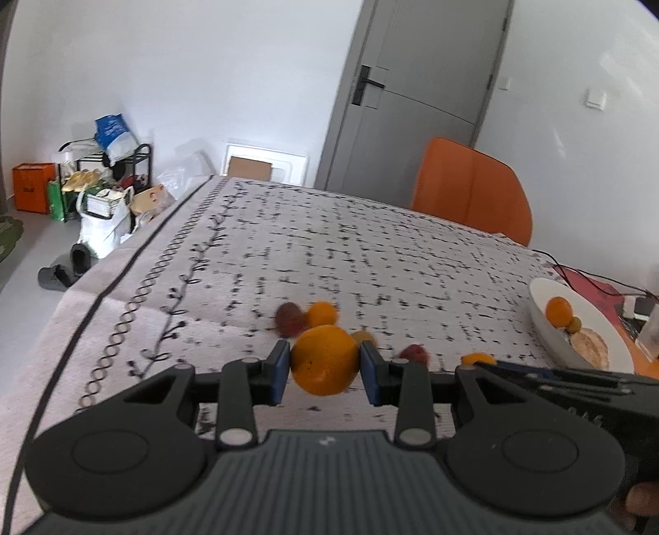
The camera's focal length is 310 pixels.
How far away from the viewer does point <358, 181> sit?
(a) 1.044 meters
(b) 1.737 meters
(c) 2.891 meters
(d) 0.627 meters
b
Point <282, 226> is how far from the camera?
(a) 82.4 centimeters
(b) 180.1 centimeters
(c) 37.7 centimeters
c
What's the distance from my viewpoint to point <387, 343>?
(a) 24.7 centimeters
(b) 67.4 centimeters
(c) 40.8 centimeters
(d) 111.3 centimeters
a
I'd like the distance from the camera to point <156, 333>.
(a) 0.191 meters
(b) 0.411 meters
a
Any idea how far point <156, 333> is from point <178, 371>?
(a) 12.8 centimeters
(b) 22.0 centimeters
a
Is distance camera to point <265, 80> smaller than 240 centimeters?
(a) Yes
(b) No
a
